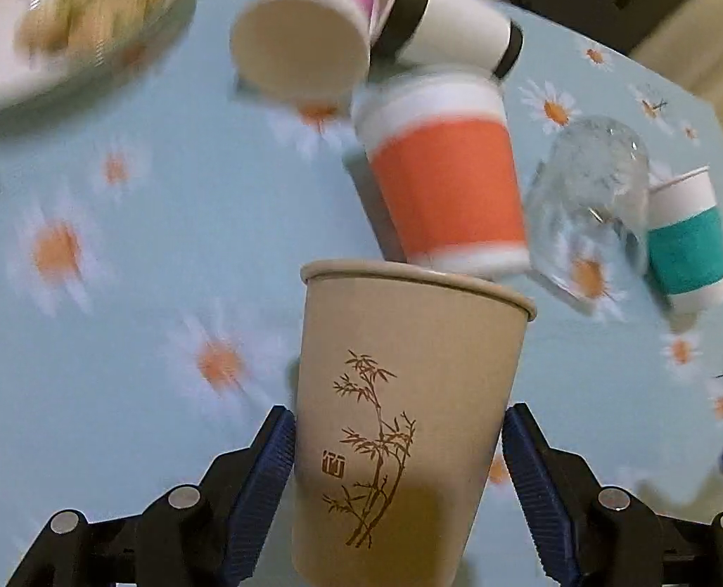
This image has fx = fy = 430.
Next: pixel x=640, y=183 or the tan paper cup at x=404, y=434, which is closer to the camera? the tan paper cup at x=404, y=434
Next: pixel x=345, y=478 or the pink-banded cup at x=302, y=33, which is closer to the camera? pixel x=345, y=478
Next: pixel x=491, y=415 or pixel x=619, y=68, which is closer to the camera? pixel x=491, y=415
Next: pixel x=375, y=347 or pixel x=257, y=571, which is closer to the camera? pixel x=375, y=347
For this image, determine the depth of pixel x=438, y=581. Answer in inches. 3.9 inches
Judging from the image, how far is the pink-banded cup at x=302, y=33 from pixel x=640, y=183? Answer in inches. 8.2 inches
In the actual world, pixel x=491, y=415 is how far from the tan paper cup at x=404, y=434? Answer in inches. 1.0 inches
